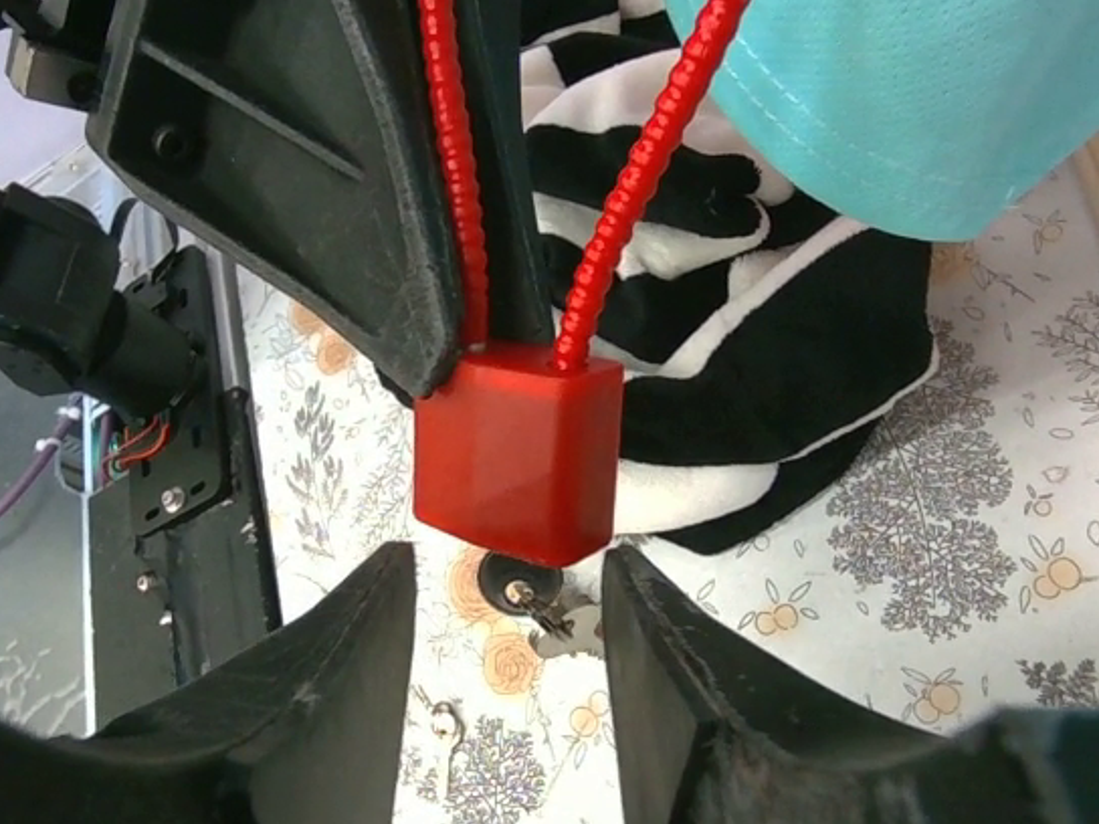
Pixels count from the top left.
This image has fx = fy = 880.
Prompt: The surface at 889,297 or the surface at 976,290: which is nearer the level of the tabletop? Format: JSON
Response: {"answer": "surface at 976,290"}

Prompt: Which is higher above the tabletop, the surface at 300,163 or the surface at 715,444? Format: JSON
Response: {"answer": "surface at 300,163"}

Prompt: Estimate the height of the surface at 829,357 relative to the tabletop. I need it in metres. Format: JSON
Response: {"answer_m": 0.078}

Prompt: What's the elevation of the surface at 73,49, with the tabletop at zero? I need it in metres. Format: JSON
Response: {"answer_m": 0.277}

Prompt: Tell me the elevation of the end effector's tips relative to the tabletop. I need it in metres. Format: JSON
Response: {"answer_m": 0.216}

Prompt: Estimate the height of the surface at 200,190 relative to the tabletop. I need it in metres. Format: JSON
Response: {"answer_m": 0.255}

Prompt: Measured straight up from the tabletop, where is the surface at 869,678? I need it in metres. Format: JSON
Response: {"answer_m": 0.000}

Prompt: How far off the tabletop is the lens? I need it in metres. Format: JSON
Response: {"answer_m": 0.346}

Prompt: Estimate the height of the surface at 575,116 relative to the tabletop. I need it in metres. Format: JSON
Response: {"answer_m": 0.114}

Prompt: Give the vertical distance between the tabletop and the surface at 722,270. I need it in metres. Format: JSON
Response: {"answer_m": 0.070}

